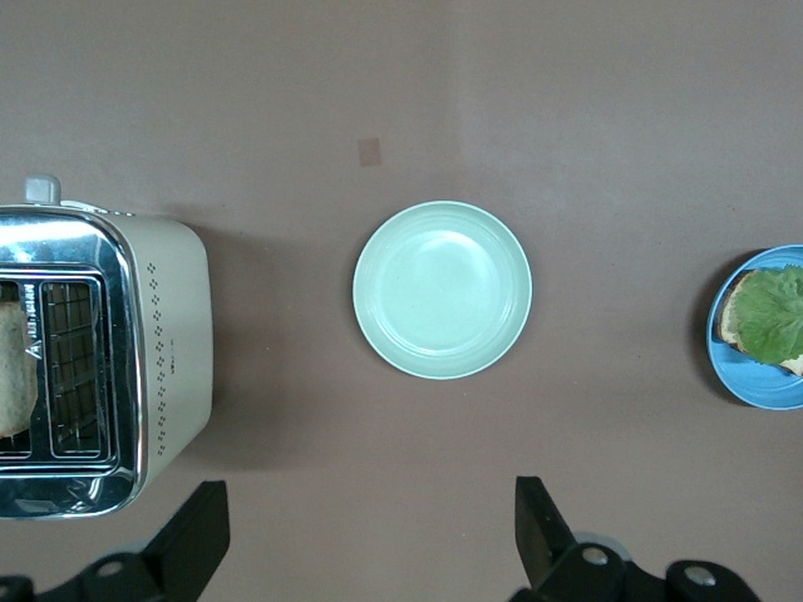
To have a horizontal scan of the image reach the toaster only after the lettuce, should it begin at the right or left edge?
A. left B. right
B
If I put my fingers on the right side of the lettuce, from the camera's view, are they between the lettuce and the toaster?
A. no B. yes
A
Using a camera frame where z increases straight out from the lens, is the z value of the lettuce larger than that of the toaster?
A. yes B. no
A
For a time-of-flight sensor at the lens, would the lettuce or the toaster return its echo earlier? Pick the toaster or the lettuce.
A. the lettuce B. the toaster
B
